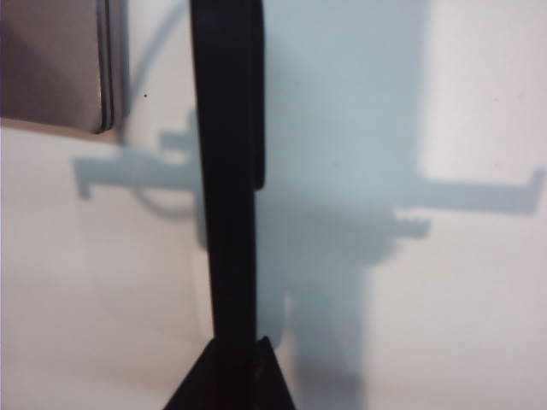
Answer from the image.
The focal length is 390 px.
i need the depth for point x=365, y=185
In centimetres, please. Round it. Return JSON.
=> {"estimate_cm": 16}
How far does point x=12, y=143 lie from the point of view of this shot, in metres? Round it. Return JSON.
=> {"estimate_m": 0.17}
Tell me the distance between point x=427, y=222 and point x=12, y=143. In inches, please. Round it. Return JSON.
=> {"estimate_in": 7}
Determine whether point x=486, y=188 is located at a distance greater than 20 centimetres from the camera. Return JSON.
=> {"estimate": false}
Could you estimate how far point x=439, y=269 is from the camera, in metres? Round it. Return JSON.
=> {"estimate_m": 0.17}
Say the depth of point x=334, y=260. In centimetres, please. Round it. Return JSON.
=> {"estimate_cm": 17}
